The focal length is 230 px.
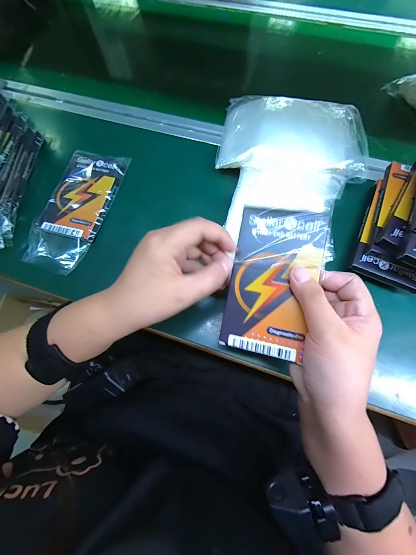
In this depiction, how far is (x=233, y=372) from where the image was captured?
36.9 cm

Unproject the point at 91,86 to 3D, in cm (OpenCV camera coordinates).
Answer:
(-38.1, -62.8, 74.8)

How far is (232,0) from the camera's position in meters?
0.498

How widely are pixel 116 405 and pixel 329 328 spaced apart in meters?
0.261

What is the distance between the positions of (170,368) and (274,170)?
328 millimetres

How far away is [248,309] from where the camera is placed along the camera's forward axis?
214 mm

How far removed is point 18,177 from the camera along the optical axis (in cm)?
35.0

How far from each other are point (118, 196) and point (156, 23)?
67.2 centimetres

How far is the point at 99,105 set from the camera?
16.91 inches

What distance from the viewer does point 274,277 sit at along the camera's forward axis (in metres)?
0.210

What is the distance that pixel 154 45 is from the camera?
71.0 cm

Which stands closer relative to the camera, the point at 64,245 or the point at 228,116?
the point at 64,245

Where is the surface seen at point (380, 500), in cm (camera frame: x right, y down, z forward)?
(13.0, 16.8, 17.3)

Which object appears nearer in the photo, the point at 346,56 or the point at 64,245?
the point at 64,245

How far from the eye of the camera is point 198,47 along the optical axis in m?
0.696

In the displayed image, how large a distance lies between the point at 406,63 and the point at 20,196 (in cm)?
74.3

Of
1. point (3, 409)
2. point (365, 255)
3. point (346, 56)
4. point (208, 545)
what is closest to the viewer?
point (208, 545)

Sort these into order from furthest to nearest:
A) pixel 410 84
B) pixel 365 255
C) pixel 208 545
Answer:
1. pixel 410 84
2. pixel 365 255
3. pixel 208 545

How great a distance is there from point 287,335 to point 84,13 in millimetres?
937

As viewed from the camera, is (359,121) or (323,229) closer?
(323,229)

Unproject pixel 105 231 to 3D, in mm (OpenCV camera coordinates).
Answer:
(-149, -67, 333)

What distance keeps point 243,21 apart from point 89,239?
2.016 ft

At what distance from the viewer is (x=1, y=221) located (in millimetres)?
318
